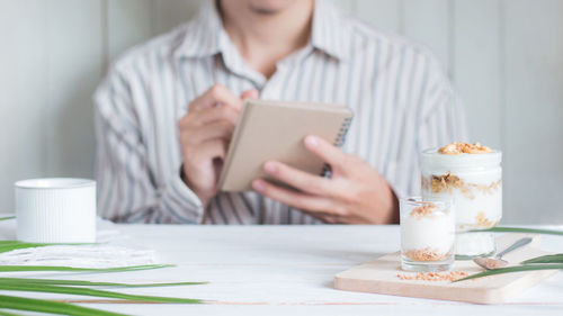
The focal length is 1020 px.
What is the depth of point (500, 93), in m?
1.865
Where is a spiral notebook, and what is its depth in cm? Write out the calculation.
Location: (279, 138)
Opposite edges: (223, 164), (349, 109)
Size in pixels = √((349 − 223)² + (164 − 109)²) = 137 px
True size ≈ 18.8 cm
Depth = focal length × true size ÷ size in pixels = 1020 × 18.8 ÷ 137 = 140.0 cm
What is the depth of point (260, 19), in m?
1.769
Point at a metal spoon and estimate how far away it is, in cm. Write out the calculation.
Location: (499, 256)
Opposite edges: (481, 265), (530, 240)
Size in pixels = √((530 − 481)² + (265 − 240)²) = 55 px
True size ≈ 5.6 cm
Depth = focal length × true size ÷ size in pixels = 1020 × 5.6 ÷ 55 = 103.9 cm
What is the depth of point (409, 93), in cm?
177.3
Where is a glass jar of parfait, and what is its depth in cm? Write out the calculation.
Location: (466, 191)
Opposite edges: (453, 143), (485, 254)
Size in pixels = √((485 − 453)² + (254 − 143)²) = 116 px
True size ≈ 12.0 cm
Depth = focal length × true size ÷ size in pixels = 1020 × 12.0 ÷ 116 = 105.5 cm
